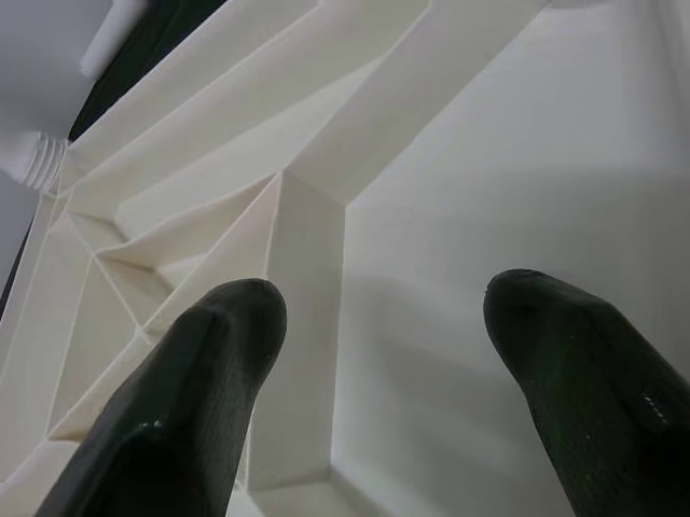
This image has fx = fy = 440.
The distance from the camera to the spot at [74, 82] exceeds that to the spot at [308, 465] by 36.2 cm.
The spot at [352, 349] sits 14.2 cm from the camera.
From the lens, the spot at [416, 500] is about 10.9 cm away.
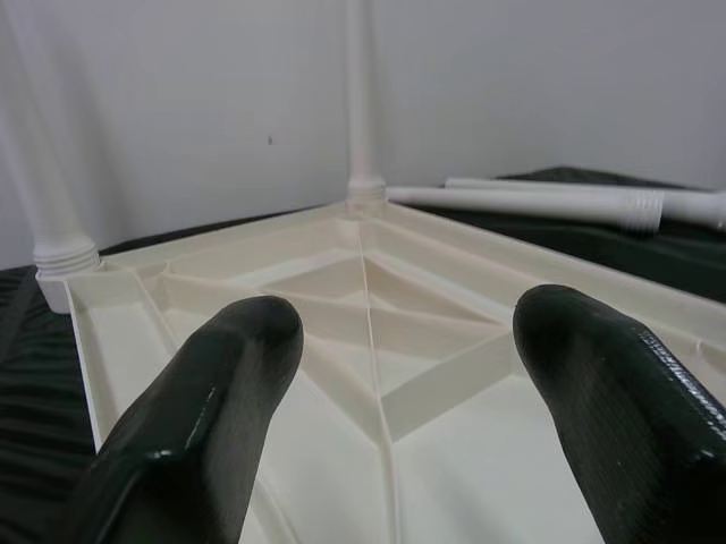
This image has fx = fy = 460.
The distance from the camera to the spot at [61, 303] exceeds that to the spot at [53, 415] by 11.7 cm.
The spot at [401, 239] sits 47.0 cm from the camera.
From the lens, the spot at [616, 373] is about 6.8 cm away.
